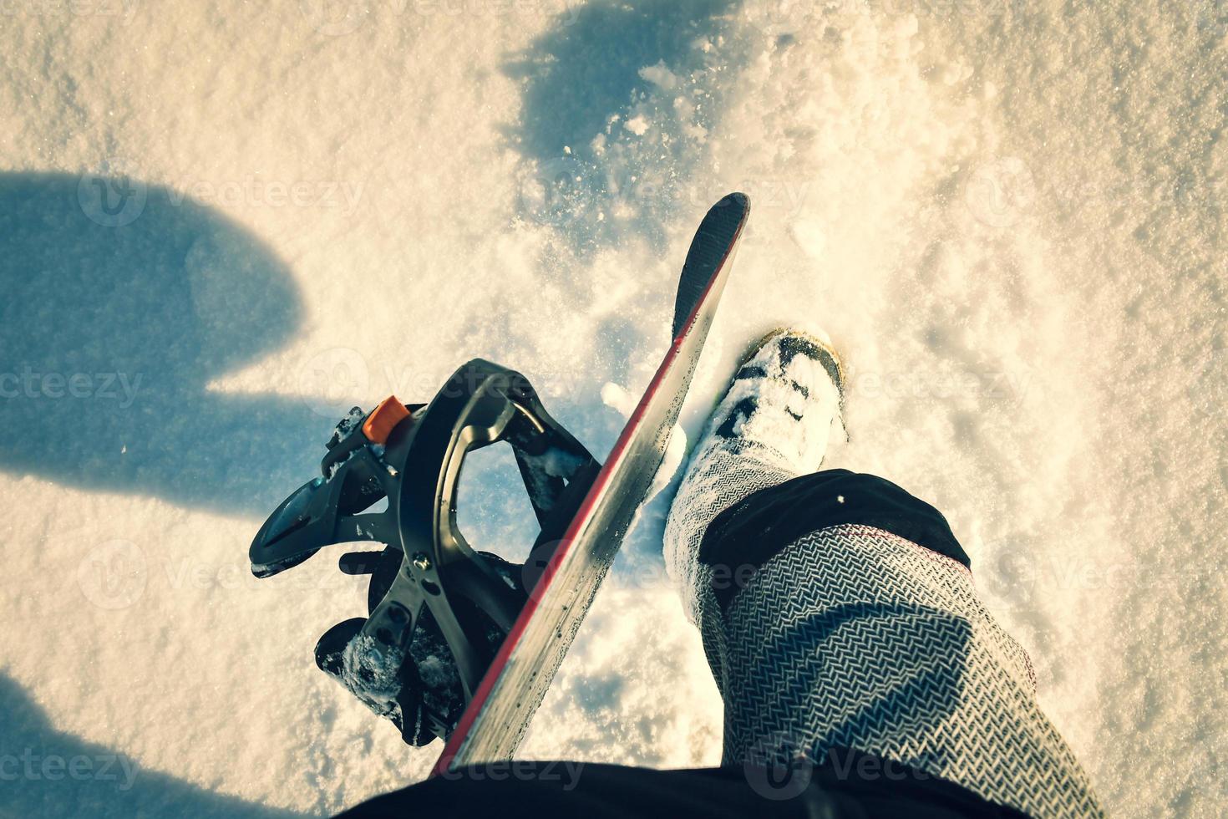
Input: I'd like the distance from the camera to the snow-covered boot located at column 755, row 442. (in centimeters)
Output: about 72.8cm
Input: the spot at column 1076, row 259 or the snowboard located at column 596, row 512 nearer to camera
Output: the snowboard located at column 596, row 512
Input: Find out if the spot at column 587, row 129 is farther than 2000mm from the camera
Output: no
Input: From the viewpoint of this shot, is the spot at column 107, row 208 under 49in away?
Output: yes
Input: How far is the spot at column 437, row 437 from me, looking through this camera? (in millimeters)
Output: about 505mm
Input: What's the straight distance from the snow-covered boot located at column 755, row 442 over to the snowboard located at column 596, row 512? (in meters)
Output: about 0.266m
